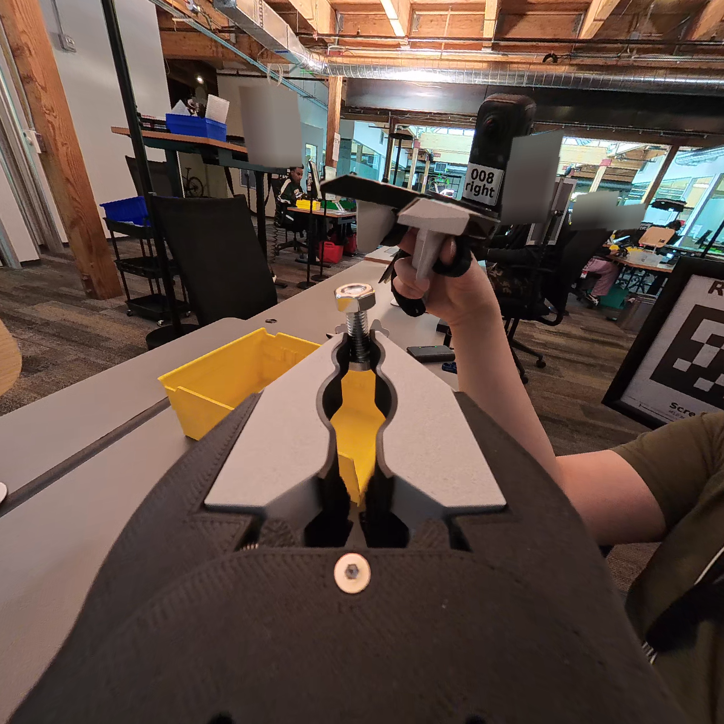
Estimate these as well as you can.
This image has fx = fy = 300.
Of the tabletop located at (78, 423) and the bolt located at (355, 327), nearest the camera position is the bolt.
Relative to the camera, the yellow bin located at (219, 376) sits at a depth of 0.487 m.
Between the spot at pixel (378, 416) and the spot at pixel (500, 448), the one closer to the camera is the spot at pixel (500, 448).
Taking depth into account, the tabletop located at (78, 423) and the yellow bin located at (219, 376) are 0.202 m apart.
